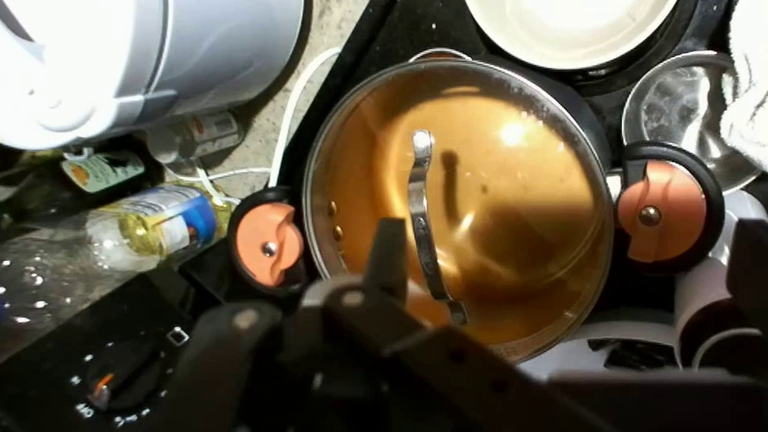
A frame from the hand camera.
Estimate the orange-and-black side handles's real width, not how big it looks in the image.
6.3 cm
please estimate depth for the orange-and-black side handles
36.5 cm
